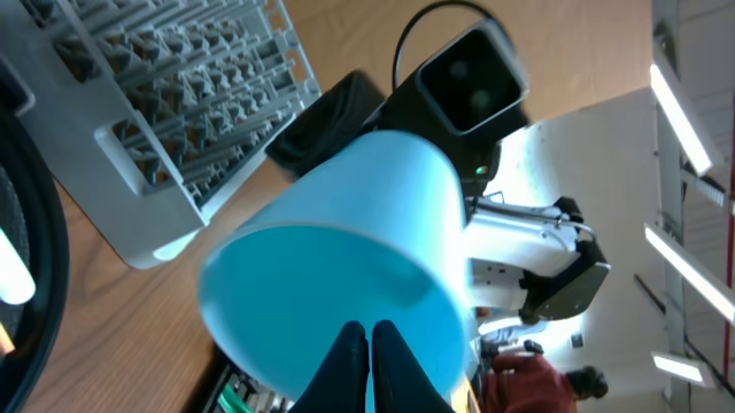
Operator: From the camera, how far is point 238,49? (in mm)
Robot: Estimated at 623 millimeters.
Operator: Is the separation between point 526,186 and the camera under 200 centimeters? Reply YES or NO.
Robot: NO.
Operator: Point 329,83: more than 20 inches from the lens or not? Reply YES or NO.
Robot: YES.
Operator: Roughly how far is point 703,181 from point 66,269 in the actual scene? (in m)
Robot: 4.233 meters
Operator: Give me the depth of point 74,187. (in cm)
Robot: Looks like 32.0 centimeters.
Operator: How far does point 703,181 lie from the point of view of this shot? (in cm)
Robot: It's about 316.5 centimeters away.
